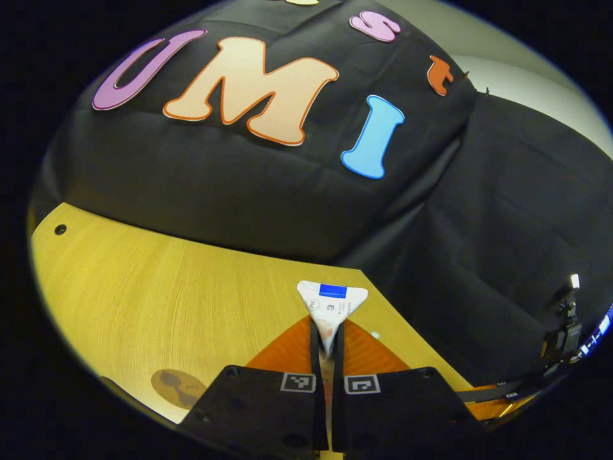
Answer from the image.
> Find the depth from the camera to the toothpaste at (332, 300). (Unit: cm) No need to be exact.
13 centimetres
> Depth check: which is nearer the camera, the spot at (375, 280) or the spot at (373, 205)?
the spot at (373, 205)
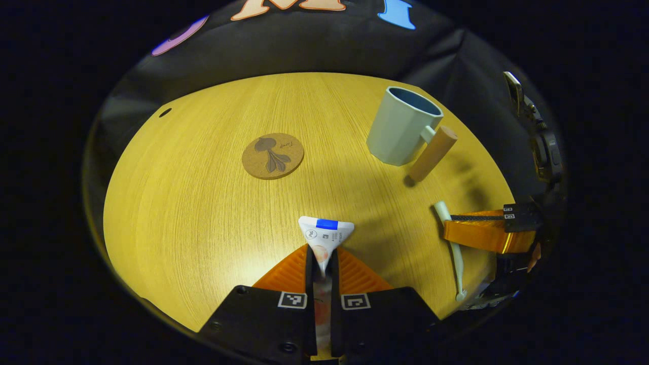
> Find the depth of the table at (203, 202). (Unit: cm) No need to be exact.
16 centimetres
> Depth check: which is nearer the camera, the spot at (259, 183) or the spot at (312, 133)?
the spot at (259, 183)
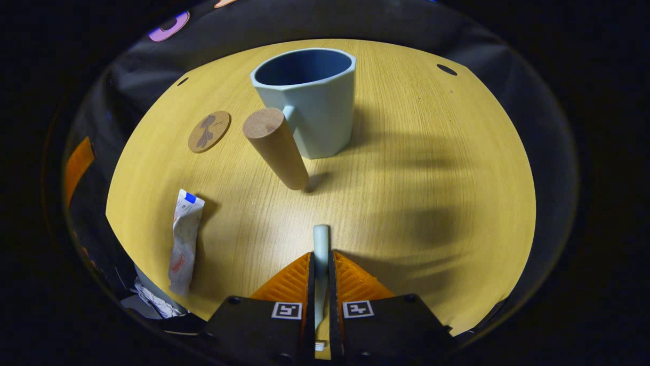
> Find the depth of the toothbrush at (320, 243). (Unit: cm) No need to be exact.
13 centimetres
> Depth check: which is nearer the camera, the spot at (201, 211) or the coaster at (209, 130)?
the spot at (201, 211)
